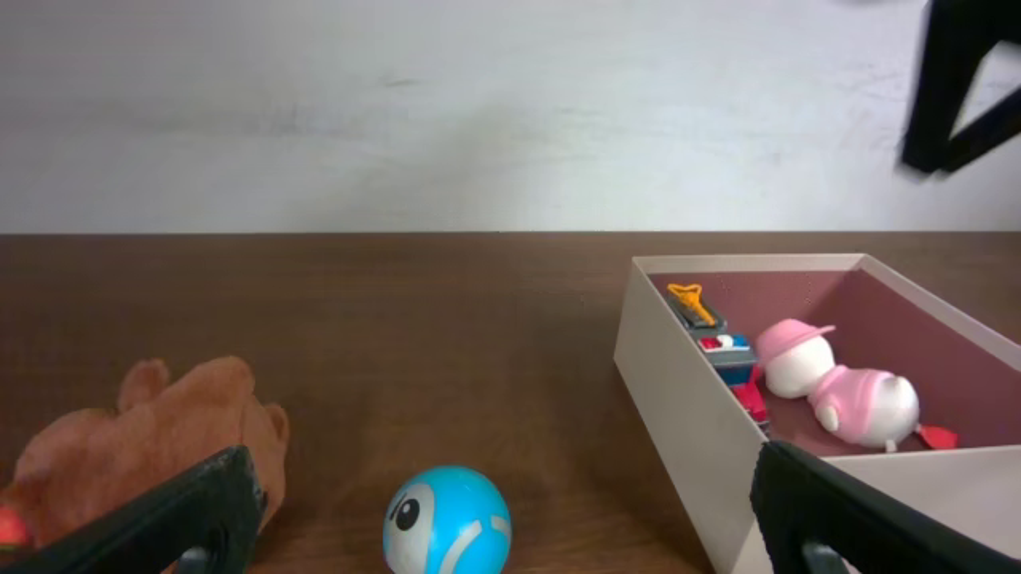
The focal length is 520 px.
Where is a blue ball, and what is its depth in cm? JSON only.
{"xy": [449, 515], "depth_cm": 22.0}
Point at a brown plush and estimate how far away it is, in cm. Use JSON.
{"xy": [104, 455], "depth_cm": 22.2}
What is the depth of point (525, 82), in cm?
54.8
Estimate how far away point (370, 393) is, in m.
0.367
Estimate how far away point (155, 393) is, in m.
0.243
